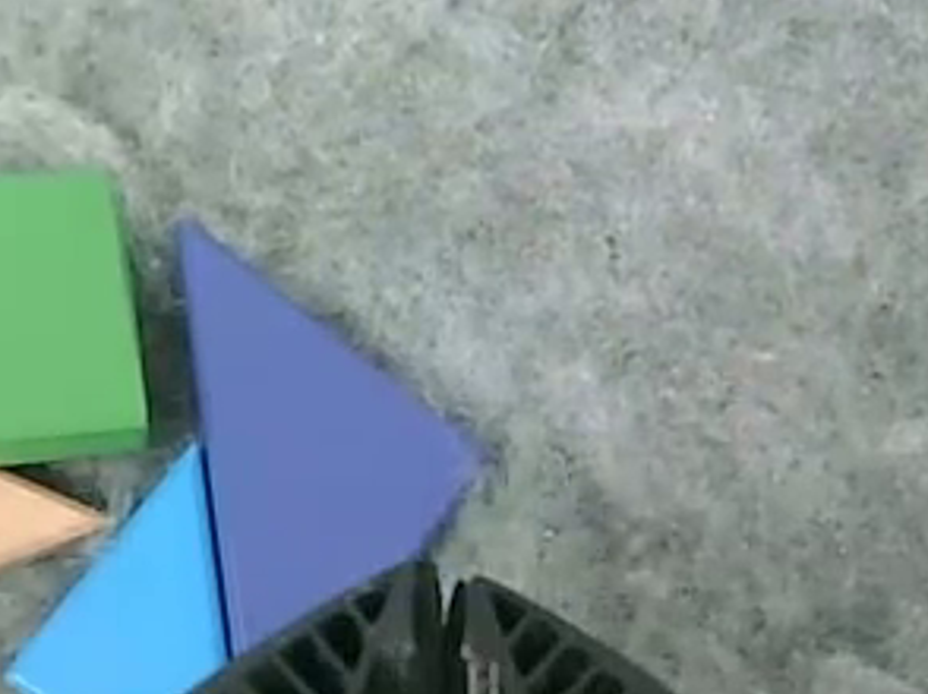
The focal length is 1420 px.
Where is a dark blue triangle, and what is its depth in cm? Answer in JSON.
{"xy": [336, 477], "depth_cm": 17.1}
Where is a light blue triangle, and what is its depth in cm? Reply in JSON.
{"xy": [130, 638], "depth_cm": 16.2}
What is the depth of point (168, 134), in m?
0.18
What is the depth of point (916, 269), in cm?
20.1
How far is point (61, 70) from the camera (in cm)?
18.5
